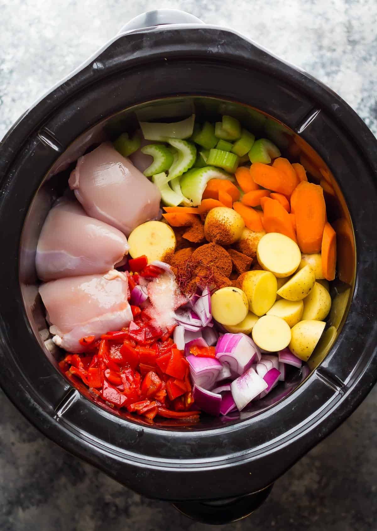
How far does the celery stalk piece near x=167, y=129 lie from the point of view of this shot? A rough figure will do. I'd estimate 22 inches.
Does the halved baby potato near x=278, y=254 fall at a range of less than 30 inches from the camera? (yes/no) Yes
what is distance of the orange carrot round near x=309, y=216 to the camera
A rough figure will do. It's about 21 inches away.
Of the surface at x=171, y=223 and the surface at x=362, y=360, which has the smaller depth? The surface at x=362, y=360, by the look of it.
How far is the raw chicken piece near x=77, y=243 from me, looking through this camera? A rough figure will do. Looks like 22 inches.
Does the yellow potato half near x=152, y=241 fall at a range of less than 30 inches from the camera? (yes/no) Yes
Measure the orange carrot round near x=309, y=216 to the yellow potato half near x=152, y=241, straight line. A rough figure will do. It's about 5 inches.
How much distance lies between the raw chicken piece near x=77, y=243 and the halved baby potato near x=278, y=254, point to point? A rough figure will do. My estimate is 7 inches.
